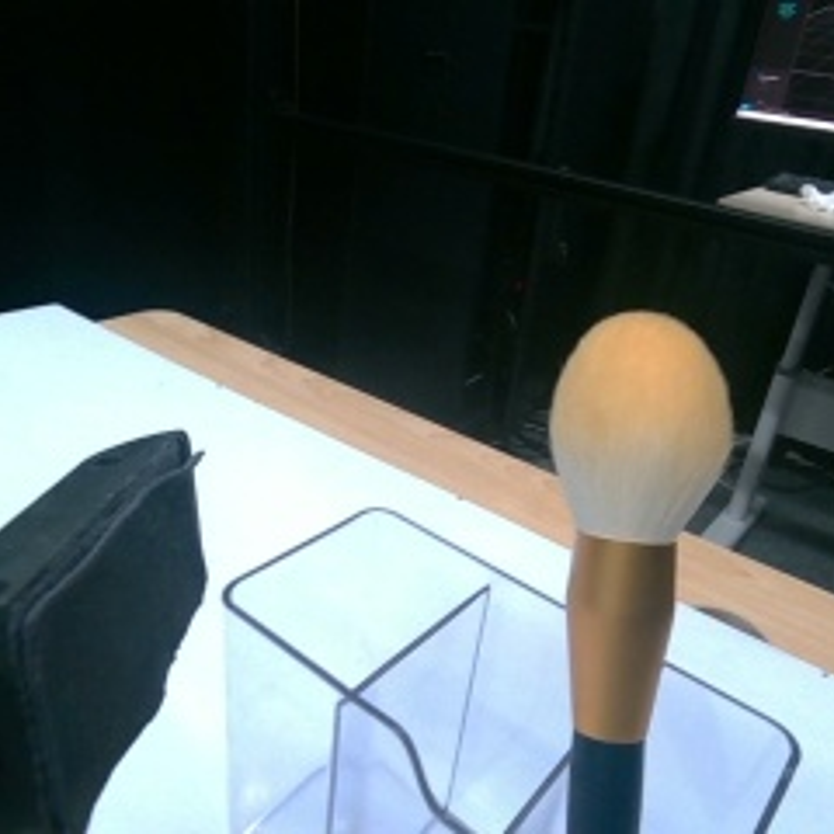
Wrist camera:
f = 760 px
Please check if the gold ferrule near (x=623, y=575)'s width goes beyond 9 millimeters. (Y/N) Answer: Y
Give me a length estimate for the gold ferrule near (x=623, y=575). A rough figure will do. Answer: 45 millimeters
